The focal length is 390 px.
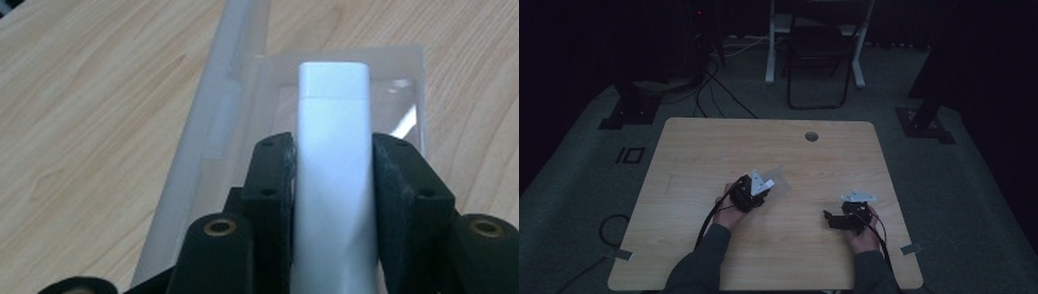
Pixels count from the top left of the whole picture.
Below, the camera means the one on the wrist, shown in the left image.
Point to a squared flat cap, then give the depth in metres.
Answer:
(334, 80), 0.112 metres

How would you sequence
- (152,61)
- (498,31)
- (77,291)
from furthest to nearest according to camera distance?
1. (152,61)
2. (498,31)
3. (77,291)

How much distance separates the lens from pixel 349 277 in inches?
3.36

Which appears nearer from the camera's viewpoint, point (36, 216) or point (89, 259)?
point (89, 259)

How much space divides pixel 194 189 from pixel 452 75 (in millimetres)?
142

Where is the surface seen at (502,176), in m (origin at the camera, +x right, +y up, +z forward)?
(0.092, -0.011, 0.137)

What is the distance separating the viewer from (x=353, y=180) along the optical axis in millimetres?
94

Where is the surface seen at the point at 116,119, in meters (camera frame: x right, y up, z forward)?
(-0.079, 0.015, 0.222)

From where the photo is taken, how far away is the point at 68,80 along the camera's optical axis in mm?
255

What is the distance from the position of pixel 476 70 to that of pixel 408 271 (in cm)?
12.6

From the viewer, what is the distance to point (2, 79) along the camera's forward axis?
0.916ft

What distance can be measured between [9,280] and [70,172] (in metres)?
0.057

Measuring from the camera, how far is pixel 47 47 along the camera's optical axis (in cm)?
28.4

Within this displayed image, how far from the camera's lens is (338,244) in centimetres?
8.8

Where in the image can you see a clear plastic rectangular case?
(402, 93)

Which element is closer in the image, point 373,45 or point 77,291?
point 77,291

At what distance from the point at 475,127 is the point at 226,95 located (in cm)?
11.6

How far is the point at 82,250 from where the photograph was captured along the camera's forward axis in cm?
18.2

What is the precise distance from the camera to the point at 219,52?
0.091m
